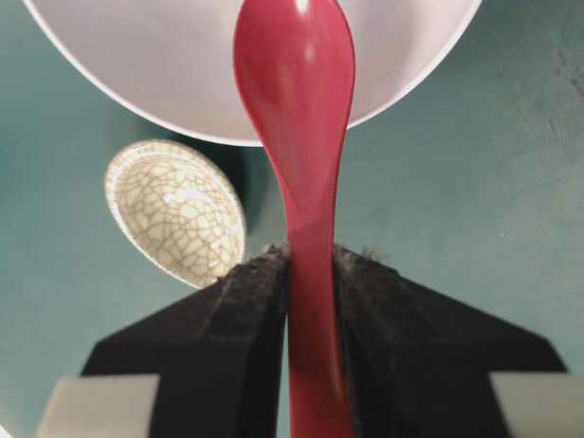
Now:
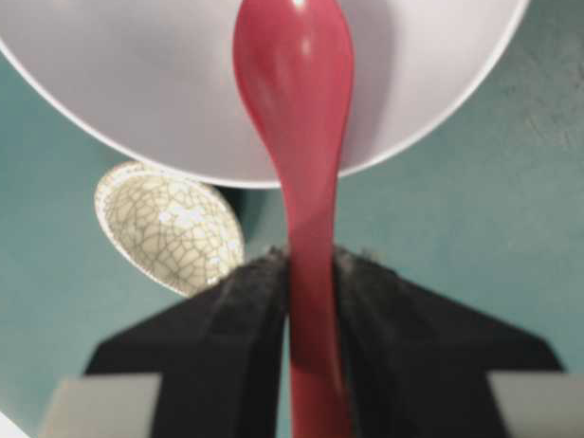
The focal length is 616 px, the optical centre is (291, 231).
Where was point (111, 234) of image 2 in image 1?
[119, 217]
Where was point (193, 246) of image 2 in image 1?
[197, 235]
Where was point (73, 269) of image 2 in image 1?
[80, 265]
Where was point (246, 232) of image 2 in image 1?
[249, 224]
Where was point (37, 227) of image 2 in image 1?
[48, 219]
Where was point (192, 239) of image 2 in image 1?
[197, 228]
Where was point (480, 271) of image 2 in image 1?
[473, 264]
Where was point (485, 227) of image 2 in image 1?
[478, 216]
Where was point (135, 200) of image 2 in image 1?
[143, 185]
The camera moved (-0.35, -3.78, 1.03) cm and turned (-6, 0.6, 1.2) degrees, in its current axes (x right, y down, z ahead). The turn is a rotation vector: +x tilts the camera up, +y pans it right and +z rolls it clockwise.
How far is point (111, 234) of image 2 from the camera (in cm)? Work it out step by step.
In image 1: (119, 217)
Lens distortion: small
With the camera's turn undone = (119, 217) rotated by (6, -0.6, -1.2) degrees = (110, 156)
Disparity in y = 156 - 234 = -78 px
Pixels from centre = 156 - 231 = -75 px
Depth = (focal length * move down - pixels from centre * move ahead) / disparity = (616 * (-3.78) - (-75) * 1.03) / (-78) = (-2328.48 - (-77.25)) / (-78) = -2251.23 / (-78) = 28.9 cm
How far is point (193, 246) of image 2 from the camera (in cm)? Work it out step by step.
In image 1: (197, 235)
Lens distortion: small
With the camera's turn undone = (197, 235) rotated by (6, -0.6, -1.2) degrees = (189, 172)
Disparity in y = 172 - 246 = -74 px
Pixels from centre = 172 - 231 = -59 px
Depth = (focal length * move down - pixels from centre * move ahead) / disparity = (616 * (-3.78) - (-59) * 1.03) / (-74) = (-2328.48 - (-60.77)) / (-74) = -2267.71 / (-74) = 30.6 cm
